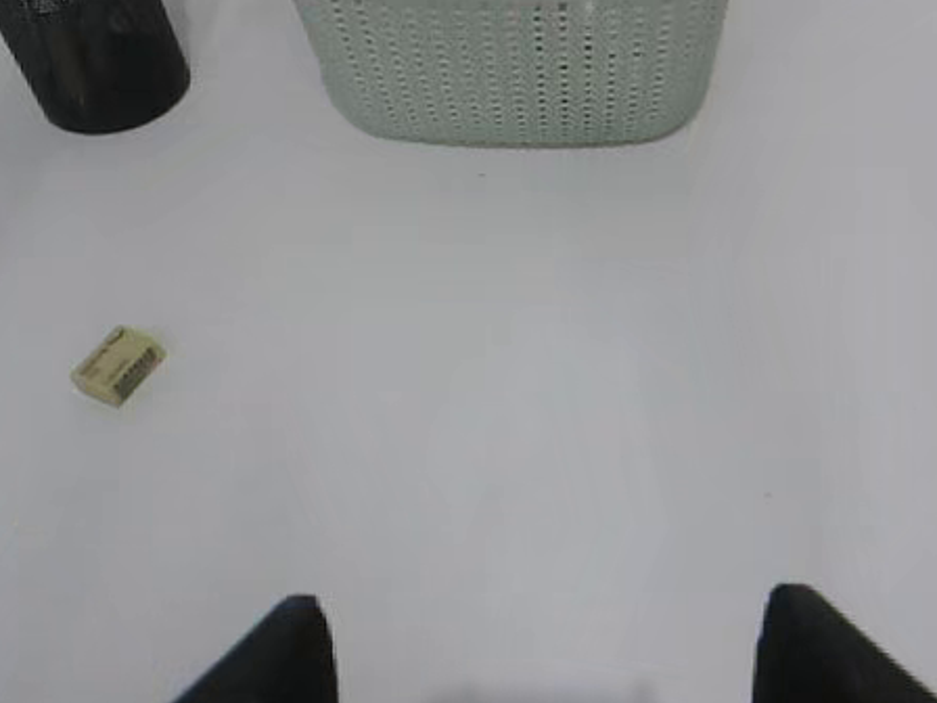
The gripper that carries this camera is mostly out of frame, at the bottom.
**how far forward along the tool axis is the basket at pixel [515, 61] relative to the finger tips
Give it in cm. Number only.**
40.8

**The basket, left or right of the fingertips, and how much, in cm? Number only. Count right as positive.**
-0.7

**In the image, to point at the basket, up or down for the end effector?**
up

